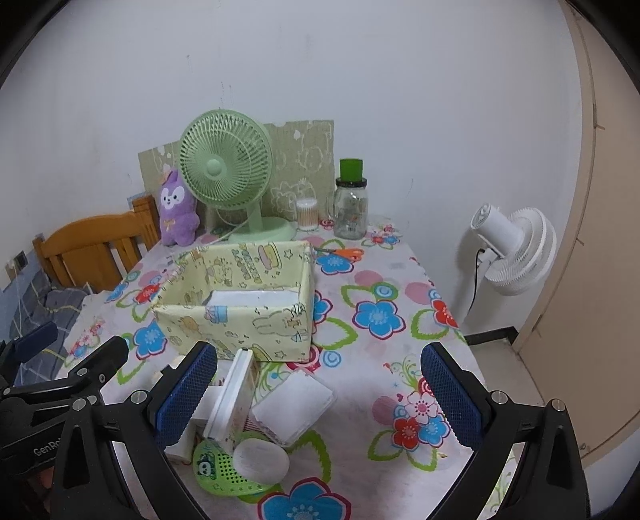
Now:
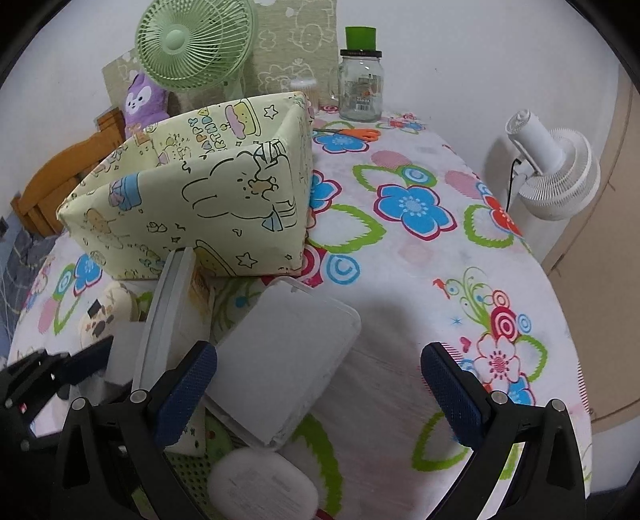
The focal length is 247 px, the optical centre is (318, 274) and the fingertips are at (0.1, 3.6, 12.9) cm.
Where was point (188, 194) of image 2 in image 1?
[256, 323]
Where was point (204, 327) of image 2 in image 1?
[251, 390]
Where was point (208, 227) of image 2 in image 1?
[262, 338]
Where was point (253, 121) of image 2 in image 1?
[277, 259]
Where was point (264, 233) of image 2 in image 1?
[291, 342]
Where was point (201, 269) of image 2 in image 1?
[254, 359]
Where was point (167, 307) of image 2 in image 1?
[235, 383]
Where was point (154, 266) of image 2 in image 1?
[220, 352]
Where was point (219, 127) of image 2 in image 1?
[253, 259]
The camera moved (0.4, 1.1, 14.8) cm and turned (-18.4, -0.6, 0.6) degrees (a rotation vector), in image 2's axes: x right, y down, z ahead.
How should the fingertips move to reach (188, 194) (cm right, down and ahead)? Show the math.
In image 1: (256, 323)
Lens distortion: too large to triangulate
Depth ~ 11.0 cm
Right of the camera ~ -6.7 cm
Down from the camera ~ -4.1 cm
From the fingertips = (right, down, depth) - fingertips = (-6.7, -4.1, 11.0) - (0.1, 3.6, 12.9) = (-6.8, -7.7, -1.9) cm
Between the fingers? no
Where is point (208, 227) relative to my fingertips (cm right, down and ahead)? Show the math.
In image 1: (262, 338)
Lens distortion: too large to triangulate
Depth ~ 13.0 cm
Right of the camera ~ -6.3 cm
Down from the camera ~ -2.7 cm
From the fingertips = (right, down, depth) - fingertips = (-6.3, -2.7, 13.0) - (0.1, 3.6, 12.9) = (-6.4, -6.3, 0.1) cm
Between the fingers? no
